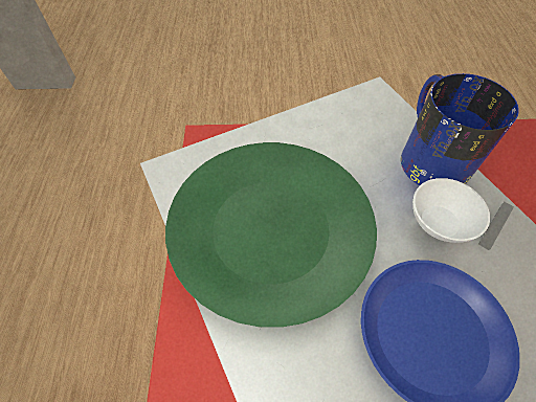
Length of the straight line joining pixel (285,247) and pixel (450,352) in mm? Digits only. 206
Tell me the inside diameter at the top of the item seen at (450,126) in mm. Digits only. 94
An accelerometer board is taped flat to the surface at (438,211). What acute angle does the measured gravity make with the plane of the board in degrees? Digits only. 88
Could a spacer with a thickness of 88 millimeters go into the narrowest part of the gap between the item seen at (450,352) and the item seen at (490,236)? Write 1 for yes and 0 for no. 0
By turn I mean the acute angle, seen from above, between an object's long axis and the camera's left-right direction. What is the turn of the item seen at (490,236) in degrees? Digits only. 50
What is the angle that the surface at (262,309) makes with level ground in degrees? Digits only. 25
